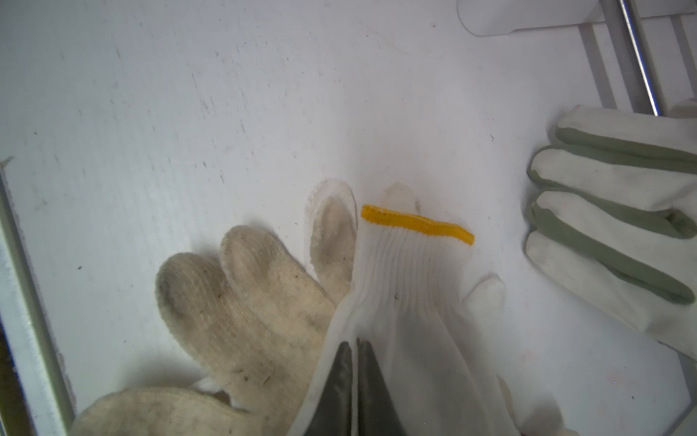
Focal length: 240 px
In this image, the depth of the spot at (435, 150) is roughly 16 cm.
The range from the camera to the spot at (445, 23) is 18 cm.
distance from the spot at (247, 109) to the spot at (435, 150) is roughly 12 cm
In camera coordinates, the spot at (424, 191) has a depth of 16 cm.
